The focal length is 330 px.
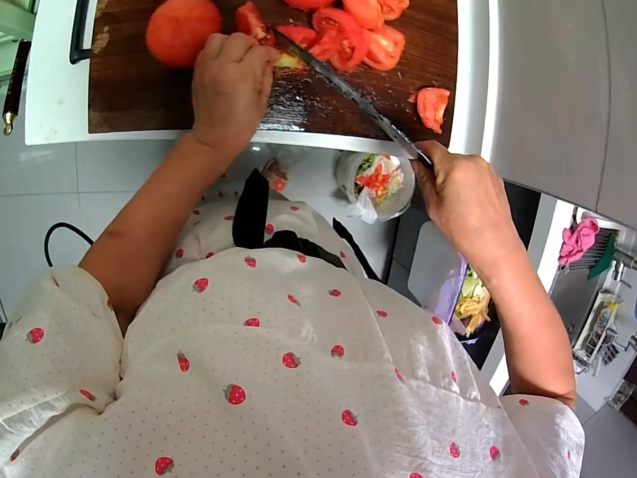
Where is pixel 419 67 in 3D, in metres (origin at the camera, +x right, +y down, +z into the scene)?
(0.128, -0.209, 0.347)

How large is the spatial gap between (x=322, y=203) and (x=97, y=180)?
854 millimetres

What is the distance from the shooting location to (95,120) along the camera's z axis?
27.2cm

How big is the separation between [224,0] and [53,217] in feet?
3.63

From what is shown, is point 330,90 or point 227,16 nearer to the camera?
point 227,16

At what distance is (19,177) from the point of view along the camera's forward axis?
799mm

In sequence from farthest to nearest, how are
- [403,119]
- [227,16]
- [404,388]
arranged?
[403,119] → [227,16] → [404,388]

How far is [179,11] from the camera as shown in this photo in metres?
0.22

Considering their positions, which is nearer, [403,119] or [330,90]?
[330,90]

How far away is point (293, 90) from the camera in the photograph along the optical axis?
1.067 feet

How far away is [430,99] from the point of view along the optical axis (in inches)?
13.88

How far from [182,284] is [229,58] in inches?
7.50

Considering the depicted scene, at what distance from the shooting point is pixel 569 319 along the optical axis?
2.836 ft

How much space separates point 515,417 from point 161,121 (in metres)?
0.43

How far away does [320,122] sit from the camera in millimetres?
352

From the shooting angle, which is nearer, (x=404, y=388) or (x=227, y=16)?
(x=404, y=388)

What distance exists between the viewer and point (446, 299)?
0.72 meters

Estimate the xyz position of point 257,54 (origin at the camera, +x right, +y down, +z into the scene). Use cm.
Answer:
(-5.1, -16.3, 25.2)

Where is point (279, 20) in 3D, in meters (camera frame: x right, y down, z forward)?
(-0.037, -0.234, 0.290)

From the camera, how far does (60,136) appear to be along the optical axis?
277 millimetres

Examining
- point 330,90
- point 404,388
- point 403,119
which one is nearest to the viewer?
point 404,388

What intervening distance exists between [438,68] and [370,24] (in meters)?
0.12

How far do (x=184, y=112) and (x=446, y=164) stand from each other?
0.25m
